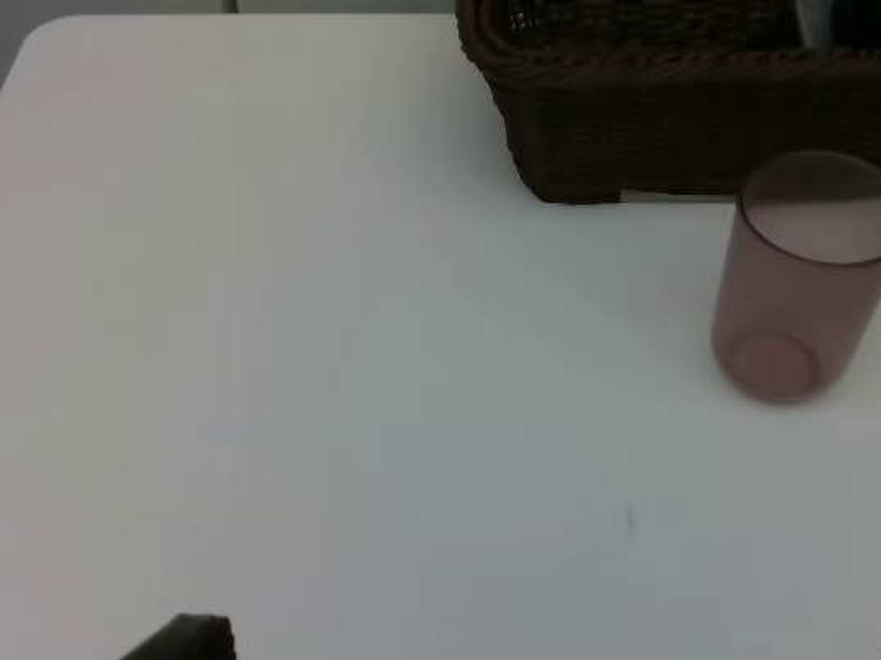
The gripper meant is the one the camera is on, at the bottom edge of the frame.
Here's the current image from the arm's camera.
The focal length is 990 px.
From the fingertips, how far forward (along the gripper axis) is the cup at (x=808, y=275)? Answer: 25.6 cm
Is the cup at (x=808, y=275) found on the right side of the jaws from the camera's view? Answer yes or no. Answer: yes
